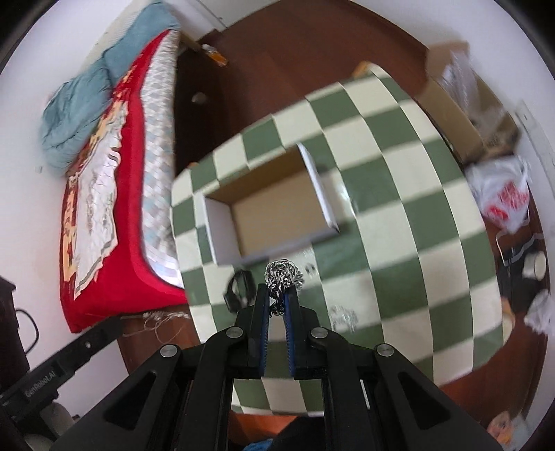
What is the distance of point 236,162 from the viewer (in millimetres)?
401

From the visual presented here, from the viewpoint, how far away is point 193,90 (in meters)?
1.226

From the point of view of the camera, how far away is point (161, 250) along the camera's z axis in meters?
0.468

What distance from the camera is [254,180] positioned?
1.099 feet

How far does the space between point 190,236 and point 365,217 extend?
34.5cm

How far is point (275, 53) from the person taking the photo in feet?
3.098

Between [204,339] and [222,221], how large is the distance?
10.08 inches

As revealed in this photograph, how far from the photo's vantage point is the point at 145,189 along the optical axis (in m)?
0.512

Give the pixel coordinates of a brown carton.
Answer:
[461, 114]

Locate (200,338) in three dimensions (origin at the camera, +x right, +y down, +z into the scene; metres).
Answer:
(-0.163, 0.222, 0.405)

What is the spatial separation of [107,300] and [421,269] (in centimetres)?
91.2

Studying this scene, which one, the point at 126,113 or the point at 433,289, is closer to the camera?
the point at 433,289

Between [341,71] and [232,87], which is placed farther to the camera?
[232,87]

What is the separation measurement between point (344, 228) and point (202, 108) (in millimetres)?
1285

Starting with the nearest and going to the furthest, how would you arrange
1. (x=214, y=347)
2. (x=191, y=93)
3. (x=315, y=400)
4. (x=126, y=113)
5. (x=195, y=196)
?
(x=214, y=347)
(x=315, y=400)
(x=195, y=196)
(x=126, y=113)
(x=191, y=93)

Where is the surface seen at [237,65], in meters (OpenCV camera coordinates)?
(-0.255, -1.133, 1.067)

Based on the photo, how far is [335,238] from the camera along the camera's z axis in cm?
30.9

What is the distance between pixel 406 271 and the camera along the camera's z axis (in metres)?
0.259
